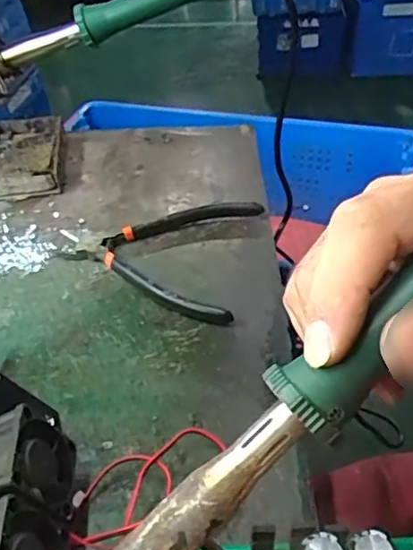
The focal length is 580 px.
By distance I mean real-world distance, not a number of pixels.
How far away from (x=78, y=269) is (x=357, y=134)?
2.401ft

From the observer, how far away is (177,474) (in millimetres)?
289

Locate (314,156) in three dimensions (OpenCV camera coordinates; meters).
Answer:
(0.192, -0.210, 1.044)

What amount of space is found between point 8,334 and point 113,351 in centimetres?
7.2

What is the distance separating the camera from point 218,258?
426mm

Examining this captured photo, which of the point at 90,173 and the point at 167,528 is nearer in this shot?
the point at 167,528

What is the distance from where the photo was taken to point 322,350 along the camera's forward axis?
181 mm

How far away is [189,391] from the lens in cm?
32.9

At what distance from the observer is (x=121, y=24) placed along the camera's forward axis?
48.7 cm

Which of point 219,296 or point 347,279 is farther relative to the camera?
point 219,296

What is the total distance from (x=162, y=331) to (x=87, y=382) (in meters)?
0.06

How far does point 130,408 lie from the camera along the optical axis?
1.050 feet

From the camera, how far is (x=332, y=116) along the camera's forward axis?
279.8 centimetres

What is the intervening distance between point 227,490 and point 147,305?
209mm

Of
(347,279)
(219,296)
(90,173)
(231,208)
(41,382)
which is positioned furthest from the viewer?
(90,173)

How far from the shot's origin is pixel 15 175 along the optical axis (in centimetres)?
49.3

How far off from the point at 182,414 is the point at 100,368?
0.06 m

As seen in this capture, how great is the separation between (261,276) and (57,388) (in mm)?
158

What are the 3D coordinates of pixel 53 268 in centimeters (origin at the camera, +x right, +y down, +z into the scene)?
(-11.1, -0.5, 42.3)

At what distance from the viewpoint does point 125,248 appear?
0.43 metres

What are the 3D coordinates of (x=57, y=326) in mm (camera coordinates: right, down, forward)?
(-95, 33, 372)

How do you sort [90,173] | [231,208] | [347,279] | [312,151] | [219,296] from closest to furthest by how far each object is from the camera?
[347,279] → [219,296] → [231,208] → [90,173] → [312,151]

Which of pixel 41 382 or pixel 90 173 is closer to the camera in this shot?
pixel 41 382
